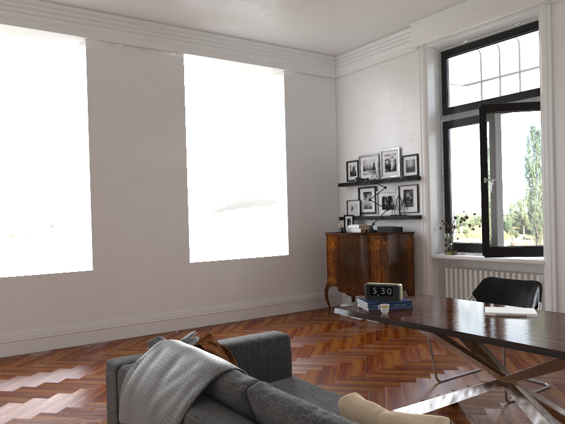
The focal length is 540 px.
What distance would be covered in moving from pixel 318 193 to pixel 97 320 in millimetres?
3802

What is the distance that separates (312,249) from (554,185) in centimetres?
363

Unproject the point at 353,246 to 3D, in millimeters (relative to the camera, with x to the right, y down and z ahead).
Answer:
(981, 471, 7381)

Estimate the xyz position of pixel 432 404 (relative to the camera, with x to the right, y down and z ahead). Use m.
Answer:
(1.05, 1.35, 3.76)

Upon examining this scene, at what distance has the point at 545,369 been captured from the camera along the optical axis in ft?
10.3

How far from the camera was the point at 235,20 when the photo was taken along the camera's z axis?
6.93m

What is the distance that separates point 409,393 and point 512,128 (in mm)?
3424

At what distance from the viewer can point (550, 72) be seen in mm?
5817

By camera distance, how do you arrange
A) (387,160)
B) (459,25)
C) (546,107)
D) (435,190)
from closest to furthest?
(546,107)
(459,25)
(435,190)
(387,160)

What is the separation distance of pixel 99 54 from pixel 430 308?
494cm

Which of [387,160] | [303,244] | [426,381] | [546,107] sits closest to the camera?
[426,381]

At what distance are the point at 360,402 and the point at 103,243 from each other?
5190 mm

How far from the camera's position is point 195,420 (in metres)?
2.21

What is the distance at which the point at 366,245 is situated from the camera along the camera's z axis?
7.24 metres

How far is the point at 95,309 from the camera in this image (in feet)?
21.1

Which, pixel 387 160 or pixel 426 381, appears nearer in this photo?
pixel 426 381

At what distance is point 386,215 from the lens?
7607 millimetres

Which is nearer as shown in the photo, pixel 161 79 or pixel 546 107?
pixel 546 107

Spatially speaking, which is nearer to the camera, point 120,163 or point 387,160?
point 120,163

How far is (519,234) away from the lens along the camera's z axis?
20.2 ft

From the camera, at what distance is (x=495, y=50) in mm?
6699

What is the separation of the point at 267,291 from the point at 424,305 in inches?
157

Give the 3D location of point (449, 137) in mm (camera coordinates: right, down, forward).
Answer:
(2232, -1001, 7259)
